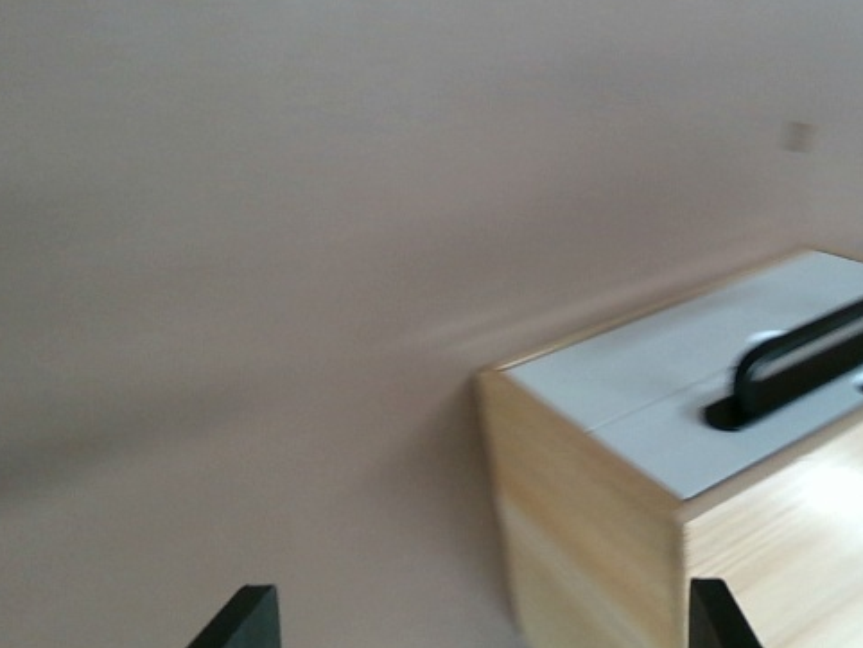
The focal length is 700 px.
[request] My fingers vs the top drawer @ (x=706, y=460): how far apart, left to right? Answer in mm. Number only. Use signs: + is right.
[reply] 98
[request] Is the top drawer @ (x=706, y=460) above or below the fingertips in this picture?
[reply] above
